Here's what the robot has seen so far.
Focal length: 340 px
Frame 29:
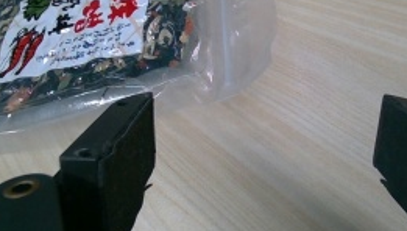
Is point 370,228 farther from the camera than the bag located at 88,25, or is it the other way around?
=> the bag located at 88,25
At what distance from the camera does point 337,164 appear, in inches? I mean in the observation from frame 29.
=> 5.7 in
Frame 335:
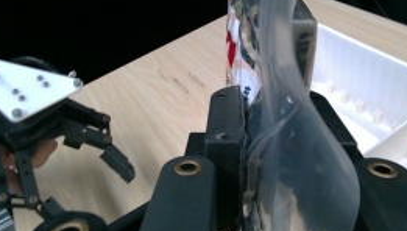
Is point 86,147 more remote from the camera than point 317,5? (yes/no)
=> no
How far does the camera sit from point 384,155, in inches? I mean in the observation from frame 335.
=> 12.2 in
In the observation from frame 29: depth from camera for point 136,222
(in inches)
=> 6.6 in
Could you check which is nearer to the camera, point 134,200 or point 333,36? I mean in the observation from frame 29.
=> point 134,200
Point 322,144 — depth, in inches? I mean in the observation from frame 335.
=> 2.5 in
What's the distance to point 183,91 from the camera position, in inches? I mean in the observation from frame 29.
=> 7.5 in
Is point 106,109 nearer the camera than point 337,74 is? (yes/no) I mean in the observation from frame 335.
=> no
